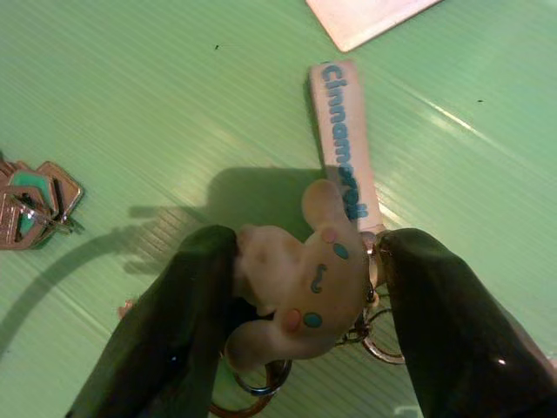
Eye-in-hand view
Operator: Tell me if the surface at (x=432, y=134) is farther away than the surface at (x=331, y=232). True or false?
Robot: true
Operator: what depth is the cream plush keychain @ (x=305, y=295) at
Round it. Don't use digits.
Robot: eight centimetres
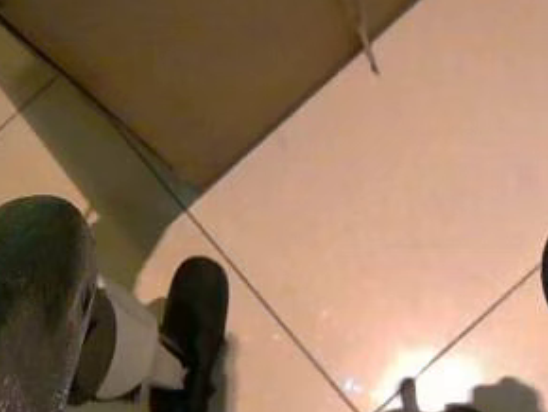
Operator: Tell me if the surface at (x=17, y=203) is farther away than the surface at (x=178, y=378). True or false?
Robot: false
Operator: what depth is the surface at (x=284, y=127) at
Round it. Don't use digits.
Robot: eighty centimetres
